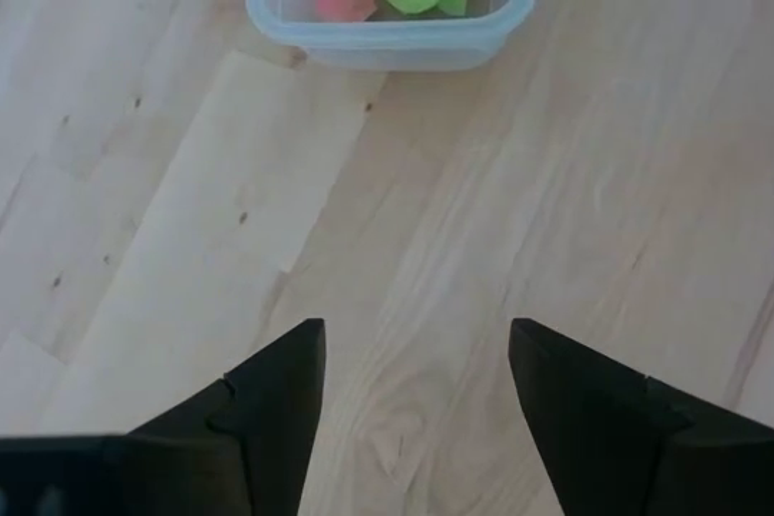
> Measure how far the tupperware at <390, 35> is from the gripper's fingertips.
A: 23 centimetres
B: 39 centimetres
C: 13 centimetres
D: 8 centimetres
C
